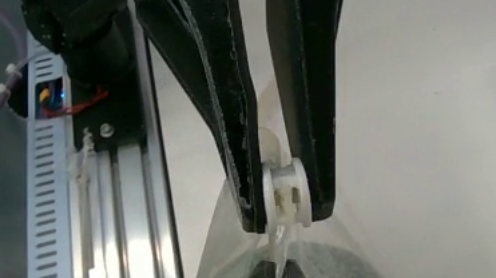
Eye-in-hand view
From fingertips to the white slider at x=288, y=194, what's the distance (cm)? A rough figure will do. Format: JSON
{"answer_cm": 4}
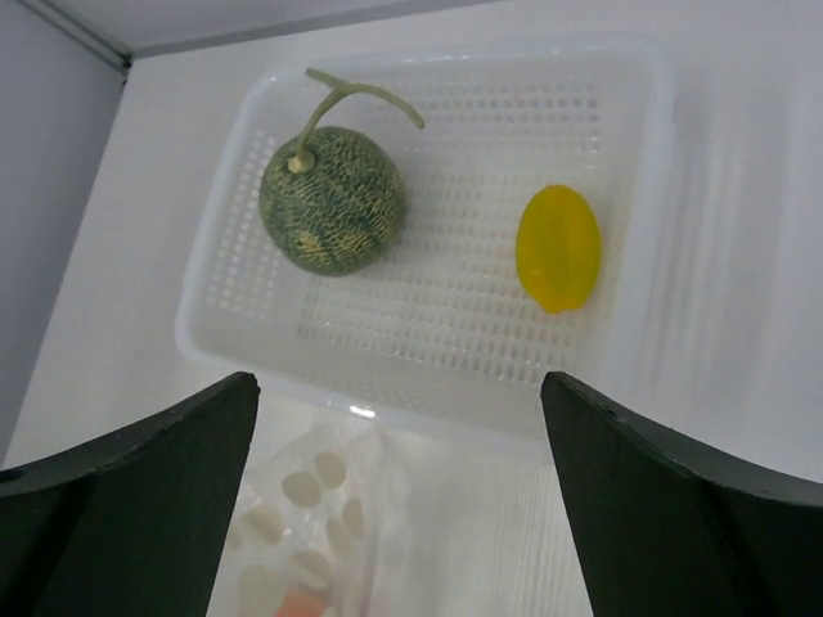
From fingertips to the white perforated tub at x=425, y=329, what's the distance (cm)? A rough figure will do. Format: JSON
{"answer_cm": 28}
